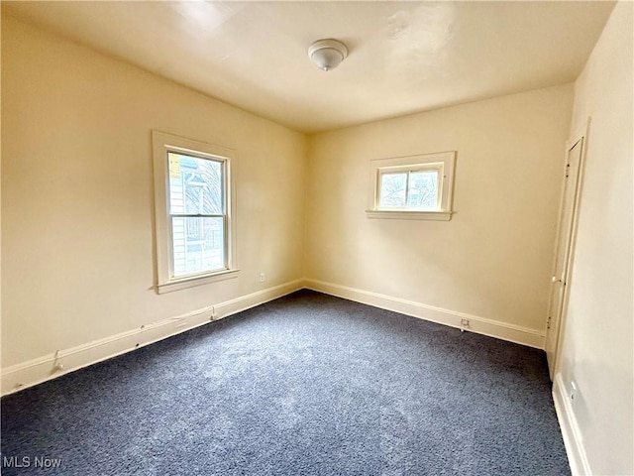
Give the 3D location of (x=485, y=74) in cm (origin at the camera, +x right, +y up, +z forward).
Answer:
(147, 142, 230)

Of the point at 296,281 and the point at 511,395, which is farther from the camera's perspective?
the point at 296,281

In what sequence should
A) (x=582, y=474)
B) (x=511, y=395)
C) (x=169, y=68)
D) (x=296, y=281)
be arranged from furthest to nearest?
1. (x=296, y=281)
2. (x=169, y=68)
3. (x=511, y=395)
4. (x=582, y=474)

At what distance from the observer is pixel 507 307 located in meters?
2.79

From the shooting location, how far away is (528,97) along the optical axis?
8.41 ft

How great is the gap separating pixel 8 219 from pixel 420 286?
12.5 feet

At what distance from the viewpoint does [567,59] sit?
203 cm

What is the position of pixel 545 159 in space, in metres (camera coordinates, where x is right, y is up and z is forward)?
(2.18, 0.75, 2.52)

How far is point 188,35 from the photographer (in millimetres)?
1874

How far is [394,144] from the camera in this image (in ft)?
11.3

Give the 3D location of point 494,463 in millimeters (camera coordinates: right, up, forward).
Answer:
(950, -1205, 1410)

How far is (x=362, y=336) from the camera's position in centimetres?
282

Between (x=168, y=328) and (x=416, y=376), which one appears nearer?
(x=416, y=376)

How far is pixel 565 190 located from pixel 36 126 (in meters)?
4.22

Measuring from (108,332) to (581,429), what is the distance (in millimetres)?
3339

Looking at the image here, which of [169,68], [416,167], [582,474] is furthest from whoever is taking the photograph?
[416,167]

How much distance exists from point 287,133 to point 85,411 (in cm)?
365

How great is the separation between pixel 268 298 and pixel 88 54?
314 cm

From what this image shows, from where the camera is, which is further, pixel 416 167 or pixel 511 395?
pixel 416 167

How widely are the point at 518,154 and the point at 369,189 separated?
166cm

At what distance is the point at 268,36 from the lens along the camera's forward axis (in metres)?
1.86

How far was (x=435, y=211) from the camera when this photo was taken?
317cm

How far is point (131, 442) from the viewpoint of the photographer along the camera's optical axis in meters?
1.48
